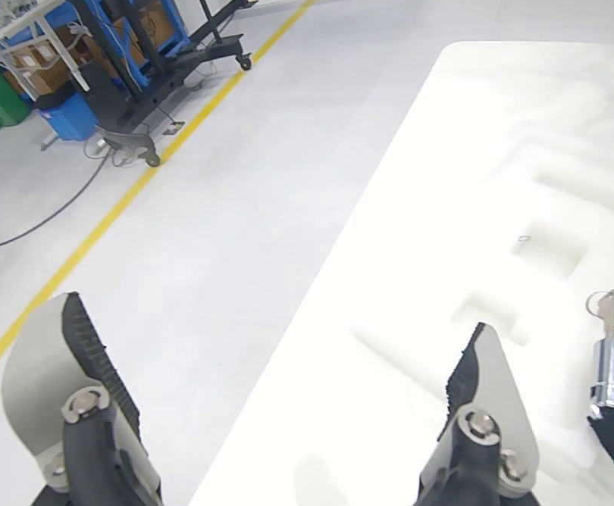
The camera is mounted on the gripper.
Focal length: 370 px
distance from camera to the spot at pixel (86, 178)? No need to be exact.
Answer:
207 centimeters
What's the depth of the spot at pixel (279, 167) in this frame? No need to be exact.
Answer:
161 centimeters
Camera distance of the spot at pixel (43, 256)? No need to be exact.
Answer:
165 centimeters
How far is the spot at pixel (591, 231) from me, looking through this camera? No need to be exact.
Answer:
33 centimeters
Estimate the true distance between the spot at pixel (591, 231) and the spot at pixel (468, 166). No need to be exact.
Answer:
16 centimeters
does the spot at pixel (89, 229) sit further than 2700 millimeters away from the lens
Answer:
no
